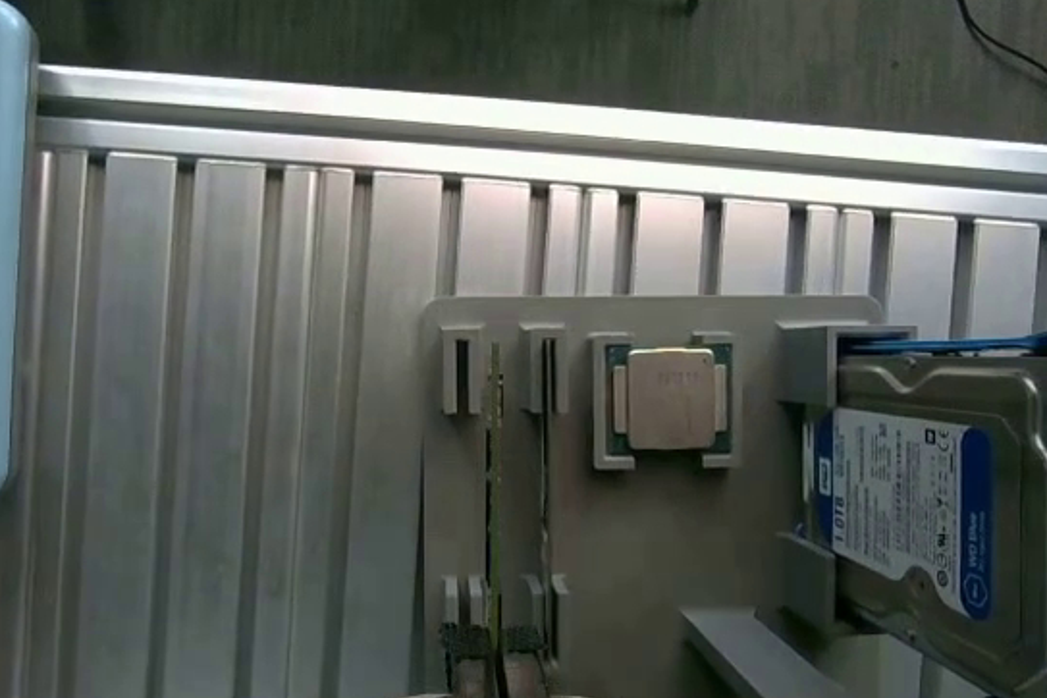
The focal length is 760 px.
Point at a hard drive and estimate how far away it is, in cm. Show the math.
Pixel: (943, 454)
Edges: (941, 357), (941, 662)
Size in pixels = 662 − 357 = 305 px
Real size ≈ 9.9 cm
Depth = focal length × real size ÷ size in pixels = 760 × 9.9 ÷ 305 = 24.7 cm
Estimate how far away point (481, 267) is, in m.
0.342
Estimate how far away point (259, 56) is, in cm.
116.0
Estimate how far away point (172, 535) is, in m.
0.341
